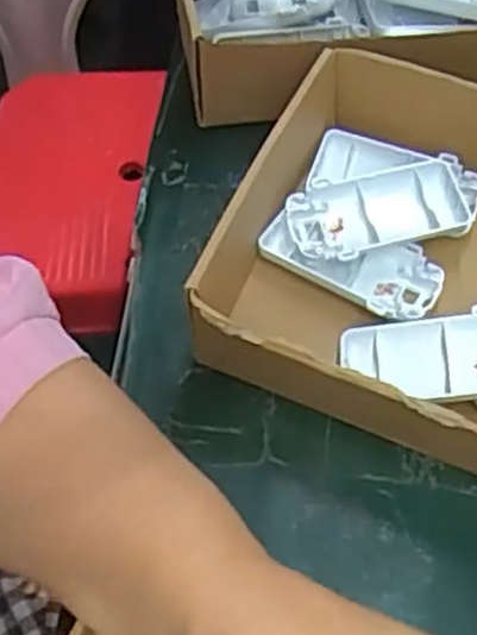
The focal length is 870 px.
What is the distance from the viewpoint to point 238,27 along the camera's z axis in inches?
19.51

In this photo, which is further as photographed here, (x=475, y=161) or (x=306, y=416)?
(x=475, y=161)

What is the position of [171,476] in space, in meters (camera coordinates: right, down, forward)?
(-0.022, 0.054, 0.310)

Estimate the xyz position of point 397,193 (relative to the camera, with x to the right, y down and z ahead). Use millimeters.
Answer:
(87, -68, 465)

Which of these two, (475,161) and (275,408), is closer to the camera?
(275,408)

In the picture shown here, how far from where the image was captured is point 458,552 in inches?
15.62

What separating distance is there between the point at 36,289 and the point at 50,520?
0.11m

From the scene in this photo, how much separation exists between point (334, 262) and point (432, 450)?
108 mm

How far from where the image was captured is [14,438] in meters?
0.33

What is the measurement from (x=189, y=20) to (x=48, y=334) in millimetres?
202

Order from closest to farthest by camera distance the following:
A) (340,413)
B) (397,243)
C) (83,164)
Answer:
(340,413) < (397,243) < (83,164)

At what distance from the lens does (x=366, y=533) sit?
1.316 ft

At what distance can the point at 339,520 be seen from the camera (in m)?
0.40

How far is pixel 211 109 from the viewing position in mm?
508

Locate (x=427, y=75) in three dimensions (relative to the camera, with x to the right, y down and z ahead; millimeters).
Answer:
(102, -131, 453)

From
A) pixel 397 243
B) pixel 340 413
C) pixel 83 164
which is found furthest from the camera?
pixel 83 164

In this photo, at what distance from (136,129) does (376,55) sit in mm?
448

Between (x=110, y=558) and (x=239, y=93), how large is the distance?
0.954 feet

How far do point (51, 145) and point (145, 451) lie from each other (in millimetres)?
663

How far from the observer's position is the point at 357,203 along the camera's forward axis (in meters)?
0.46

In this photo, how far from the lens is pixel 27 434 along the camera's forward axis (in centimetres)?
32.8

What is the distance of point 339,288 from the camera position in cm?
44.5
